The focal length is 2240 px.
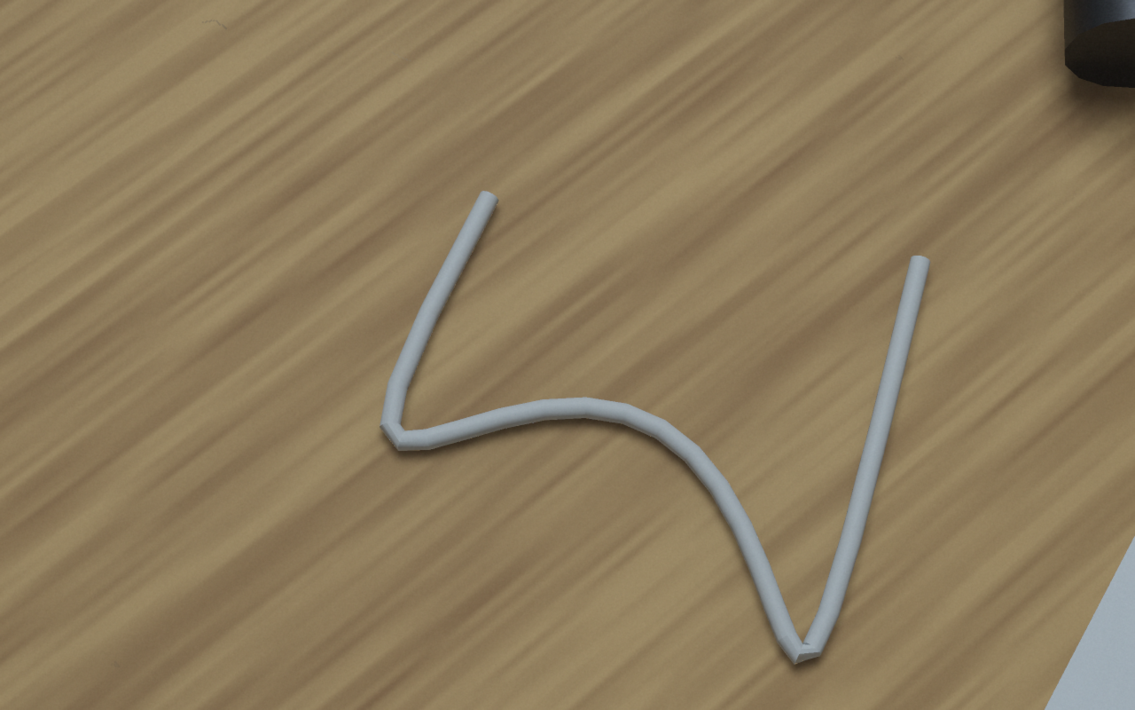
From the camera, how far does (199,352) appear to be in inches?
16.60

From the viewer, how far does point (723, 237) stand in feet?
1.422

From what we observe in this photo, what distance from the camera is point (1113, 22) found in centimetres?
42.6

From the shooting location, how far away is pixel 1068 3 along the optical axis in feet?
1.434

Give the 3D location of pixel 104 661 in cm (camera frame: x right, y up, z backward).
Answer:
(-8.3, -5.5, -39.9)

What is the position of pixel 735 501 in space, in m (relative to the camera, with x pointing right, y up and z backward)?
(0.031, -0.027, -0.409)

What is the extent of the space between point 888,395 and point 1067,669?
5.9 cm

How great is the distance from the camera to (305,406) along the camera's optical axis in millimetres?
418

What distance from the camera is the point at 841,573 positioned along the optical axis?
0.404m

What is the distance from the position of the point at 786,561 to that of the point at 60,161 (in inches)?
6.29

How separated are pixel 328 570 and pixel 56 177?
96mm

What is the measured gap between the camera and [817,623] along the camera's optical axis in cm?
40.1

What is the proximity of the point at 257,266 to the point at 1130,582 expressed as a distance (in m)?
0.173

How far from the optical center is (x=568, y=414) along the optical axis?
1.363 ft

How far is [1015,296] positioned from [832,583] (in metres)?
0.070

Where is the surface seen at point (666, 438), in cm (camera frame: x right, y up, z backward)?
(1.8, -1.5, -41.4)

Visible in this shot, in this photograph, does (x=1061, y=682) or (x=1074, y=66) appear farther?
(x=1074, y=66)

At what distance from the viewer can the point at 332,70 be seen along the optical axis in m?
0.445

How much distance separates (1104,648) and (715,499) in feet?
0.246

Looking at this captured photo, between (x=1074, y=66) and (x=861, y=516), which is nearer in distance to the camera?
(x=861, y=516)
